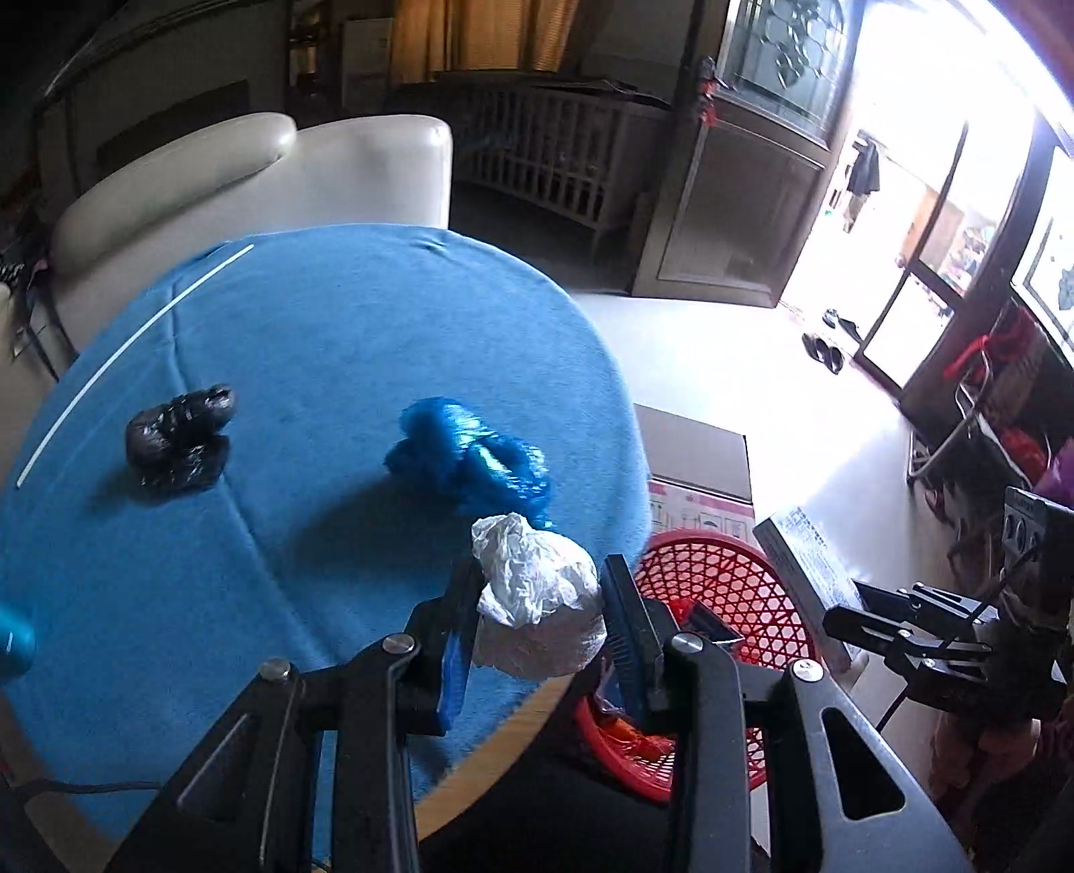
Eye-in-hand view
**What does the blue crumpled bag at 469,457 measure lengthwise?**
4.3 inches

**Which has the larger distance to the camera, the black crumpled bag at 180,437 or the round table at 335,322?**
the round table

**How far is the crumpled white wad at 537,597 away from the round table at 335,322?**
16.6 inches

